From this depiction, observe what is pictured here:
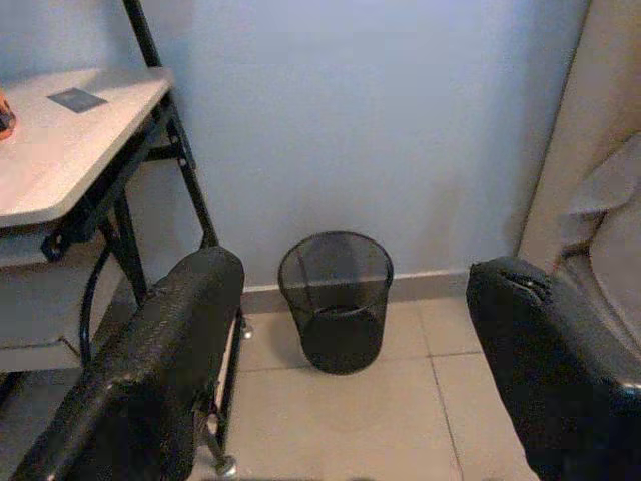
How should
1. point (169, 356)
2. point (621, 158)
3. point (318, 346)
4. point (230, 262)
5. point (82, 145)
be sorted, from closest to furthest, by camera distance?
point (169, 356) < point (230, 262) < point (82, 145) < point (621, 158) < point (318, 346)

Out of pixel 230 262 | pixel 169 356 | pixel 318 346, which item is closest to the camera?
pixel 169 356

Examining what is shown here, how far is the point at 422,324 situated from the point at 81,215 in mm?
858

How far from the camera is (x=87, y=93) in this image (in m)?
0.630

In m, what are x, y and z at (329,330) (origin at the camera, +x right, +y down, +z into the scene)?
(0.013, 0.195, 0.894)

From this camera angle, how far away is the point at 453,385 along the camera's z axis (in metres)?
0.947

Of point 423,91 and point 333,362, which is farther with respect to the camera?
point 333,362

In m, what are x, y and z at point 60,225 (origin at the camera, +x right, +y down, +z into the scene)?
(-0.283, -0.016, 0.439)

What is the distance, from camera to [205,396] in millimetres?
74

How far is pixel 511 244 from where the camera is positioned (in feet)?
3.410

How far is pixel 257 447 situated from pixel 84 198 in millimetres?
677

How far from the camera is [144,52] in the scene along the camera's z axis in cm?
68.7

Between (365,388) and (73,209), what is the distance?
0.745 m

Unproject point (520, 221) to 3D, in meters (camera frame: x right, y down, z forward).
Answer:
(0.481, -0.046, 0.997)

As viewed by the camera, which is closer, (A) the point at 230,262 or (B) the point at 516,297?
(B) the point at 516,297

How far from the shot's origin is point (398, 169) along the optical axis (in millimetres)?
905

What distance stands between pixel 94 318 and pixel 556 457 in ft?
2.704

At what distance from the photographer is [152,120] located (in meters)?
0.647

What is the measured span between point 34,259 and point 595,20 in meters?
0.895

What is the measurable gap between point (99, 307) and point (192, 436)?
31.54 inches

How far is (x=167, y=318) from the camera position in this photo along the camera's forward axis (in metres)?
0.067

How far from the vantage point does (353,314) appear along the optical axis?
854 mm

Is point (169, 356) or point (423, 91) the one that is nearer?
point (169, 356)
